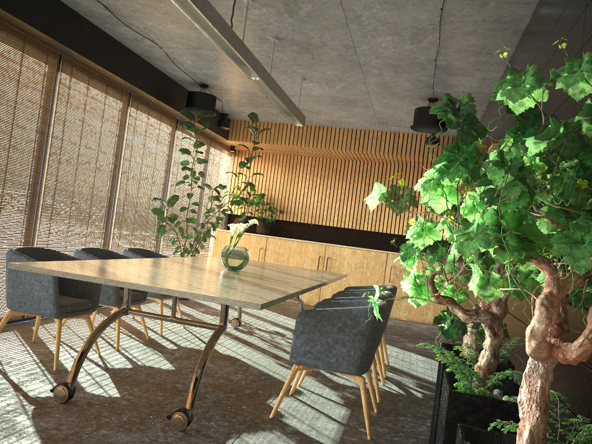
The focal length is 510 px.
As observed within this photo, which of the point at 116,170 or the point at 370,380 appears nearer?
the point at 370,380

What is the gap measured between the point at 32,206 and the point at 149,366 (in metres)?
2.39

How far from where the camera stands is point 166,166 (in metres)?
8.50

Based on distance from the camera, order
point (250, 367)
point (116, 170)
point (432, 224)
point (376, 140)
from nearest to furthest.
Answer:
point (432, 224)
point (250, 367)
point (116, 170)
point (376, 140)

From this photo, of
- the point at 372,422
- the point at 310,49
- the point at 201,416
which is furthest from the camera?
the point at 310,49

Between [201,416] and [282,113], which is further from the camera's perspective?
[282,113]

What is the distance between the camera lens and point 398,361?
6220 millimetres

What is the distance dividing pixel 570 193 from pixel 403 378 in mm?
4568

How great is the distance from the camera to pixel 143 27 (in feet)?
19.3

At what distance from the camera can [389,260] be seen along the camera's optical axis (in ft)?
32.6

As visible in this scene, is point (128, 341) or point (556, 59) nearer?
point (556, 59)

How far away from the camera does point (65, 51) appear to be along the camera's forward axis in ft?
18.8

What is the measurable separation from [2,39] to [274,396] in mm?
4298

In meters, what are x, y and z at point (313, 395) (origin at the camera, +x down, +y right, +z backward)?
(1.51, 0.15, -4.46)

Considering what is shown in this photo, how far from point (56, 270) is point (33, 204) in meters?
2.71

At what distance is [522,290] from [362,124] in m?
8.19

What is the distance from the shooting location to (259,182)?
11335 millimetres

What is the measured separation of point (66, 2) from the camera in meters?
5.43

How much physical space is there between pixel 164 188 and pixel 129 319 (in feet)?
8.71

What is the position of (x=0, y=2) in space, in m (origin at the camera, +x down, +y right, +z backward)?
(-2.00, -2.69, -4.67)

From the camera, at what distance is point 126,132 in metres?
7.28

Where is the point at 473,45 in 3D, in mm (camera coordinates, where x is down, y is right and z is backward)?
(-1783, 1800, -5192)

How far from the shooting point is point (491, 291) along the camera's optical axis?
1.53 metres
